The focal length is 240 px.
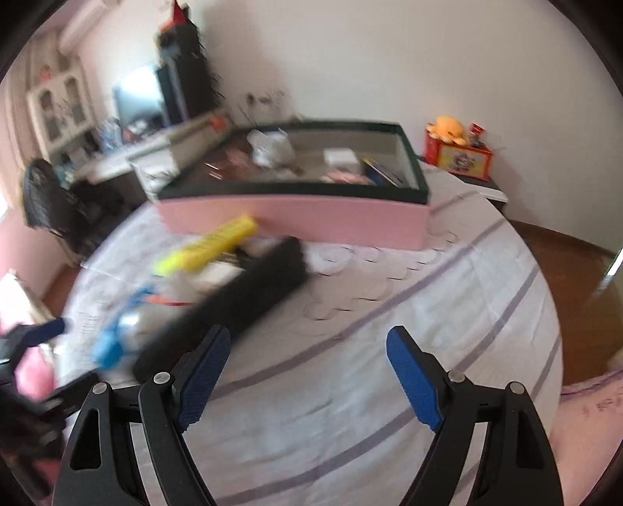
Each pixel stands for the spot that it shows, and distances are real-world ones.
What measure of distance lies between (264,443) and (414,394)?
8.9 cm

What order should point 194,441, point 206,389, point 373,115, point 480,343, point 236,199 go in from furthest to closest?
point 373,115 > point 236,199 > point 480,343 > point 194,441 > point 206,389

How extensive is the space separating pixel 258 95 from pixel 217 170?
118.6cm

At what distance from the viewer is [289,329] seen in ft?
0.53

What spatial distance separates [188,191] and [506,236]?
1.127 ft

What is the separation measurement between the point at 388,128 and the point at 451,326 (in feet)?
1.05

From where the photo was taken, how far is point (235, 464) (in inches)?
3.81

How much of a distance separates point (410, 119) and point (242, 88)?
36.80 inches

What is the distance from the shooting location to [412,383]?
79 millimetres

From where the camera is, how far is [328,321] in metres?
0.16

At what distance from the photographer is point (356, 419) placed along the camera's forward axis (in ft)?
0.37

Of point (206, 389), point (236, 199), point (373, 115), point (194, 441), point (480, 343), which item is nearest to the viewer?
point (206, 389)

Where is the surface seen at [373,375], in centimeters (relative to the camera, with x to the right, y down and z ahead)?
(4.0, 6.5, 13.0)

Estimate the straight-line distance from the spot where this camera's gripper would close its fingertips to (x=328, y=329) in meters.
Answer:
0.03

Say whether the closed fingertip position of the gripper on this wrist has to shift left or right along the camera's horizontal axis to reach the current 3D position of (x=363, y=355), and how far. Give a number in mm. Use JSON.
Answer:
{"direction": "right", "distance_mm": 34}

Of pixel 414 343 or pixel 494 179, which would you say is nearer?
pixel 414 343

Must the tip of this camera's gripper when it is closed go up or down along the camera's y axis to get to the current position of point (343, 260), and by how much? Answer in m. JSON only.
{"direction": "up", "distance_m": 0.042}

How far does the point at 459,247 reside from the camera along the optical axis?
193 millimetres

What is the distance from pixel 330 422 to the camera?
0.372ft

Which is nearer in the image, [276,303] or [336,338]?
[336,338]

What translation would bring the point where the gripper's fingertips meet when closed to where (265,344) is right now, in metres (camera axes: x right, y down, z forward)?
(-0.029, 0.016, 0.025)

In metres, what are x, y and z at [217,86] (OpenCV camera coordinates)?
(-0.529, -1.057, 1.041)

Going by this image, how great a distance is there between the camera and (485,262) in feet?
0.58

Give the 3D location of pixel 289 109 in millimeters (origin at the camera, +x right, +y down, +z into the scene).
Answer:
(-99, -862, 1108)

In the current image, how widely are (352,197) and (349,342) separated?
0.355 feet

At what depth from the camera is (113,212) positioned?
4.418ft

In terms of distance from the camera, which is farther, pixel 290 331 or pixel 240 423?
pixel 290 331
